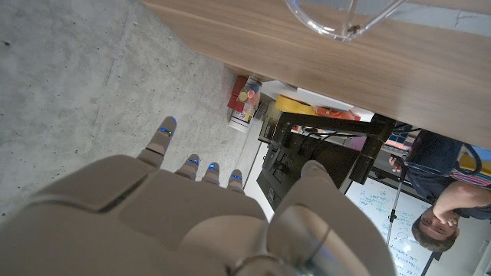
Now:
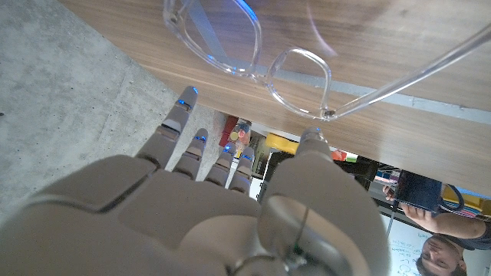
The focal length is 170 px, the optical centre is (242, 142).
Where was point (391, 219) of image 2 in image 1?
[398, 191]
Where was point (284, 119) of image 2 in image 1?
[297, 67]
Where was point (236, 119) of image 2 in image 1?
[246, 78]
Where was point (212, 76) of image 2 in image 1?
[221, 10]
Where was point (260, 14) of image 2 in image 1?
out of view
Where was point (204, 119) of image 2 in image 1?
[212, 77]
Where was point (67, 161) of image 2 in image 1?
[79, 103]
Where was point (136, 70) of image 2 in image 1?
[139, 10]
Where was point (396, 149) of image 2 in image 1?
[419, 98]
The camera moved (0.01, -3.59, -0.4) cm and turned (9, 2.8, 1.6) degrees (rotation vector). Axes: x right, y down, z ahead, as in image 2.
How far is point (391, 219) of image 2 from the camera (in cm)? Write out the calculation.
In image 1: (398, 191)
Lens distortion: small, but non-square pixels can throw off triangulation
Depth ≈ 160.0 cm
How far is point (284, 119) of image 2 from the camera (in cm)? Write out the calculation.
In image 1: (297, 67)
Lens distortion: small, but non-square pixels can throw off triangulation
Depth ≈ 33.0 cm
